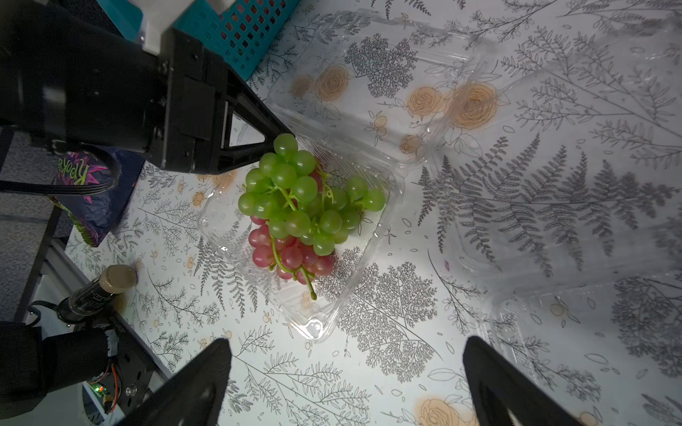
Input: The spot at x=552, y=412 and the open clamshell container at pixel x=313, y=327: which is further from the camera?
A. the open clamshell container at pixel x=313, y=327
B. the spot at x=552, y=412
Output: A
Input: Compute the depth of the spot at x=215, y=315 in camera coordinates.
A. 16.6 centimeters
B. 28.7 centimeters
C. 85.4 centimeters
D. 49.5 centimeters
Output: B
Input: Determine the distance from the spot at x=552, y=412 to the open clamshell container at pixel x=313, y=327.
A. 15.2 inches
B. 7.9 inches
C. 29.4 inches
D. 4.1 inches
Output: B
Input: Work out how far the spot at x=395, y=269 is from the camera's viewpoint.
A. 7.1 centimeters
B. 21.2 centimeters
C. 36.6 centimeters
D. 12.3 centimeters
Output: B
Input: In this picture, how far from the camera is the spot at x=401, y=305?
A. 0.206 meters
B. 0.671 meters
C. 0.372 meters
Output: A
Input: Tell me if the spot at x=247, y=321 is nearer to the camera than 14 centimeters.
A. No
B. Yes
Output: A
